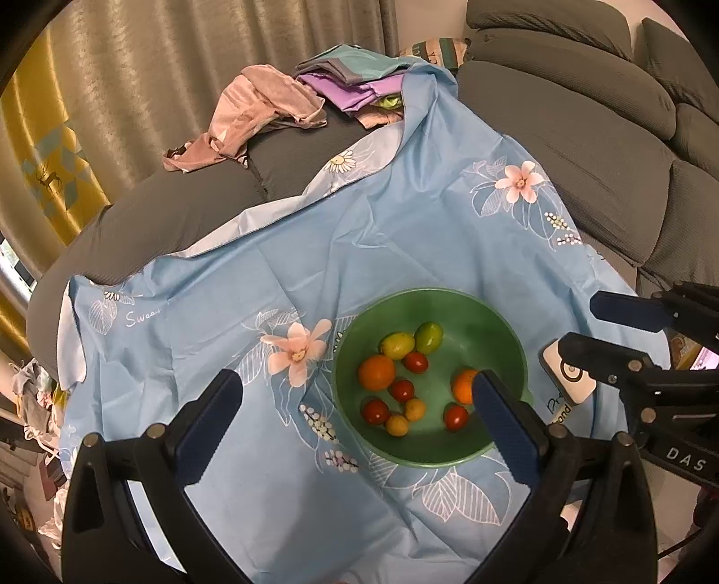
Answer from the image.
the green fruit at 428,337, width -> 0.037 metres
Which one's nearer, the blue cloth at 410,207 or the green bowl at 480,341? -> the green bowl
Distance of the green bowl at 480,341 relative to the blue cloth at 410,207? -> 0.341 metres
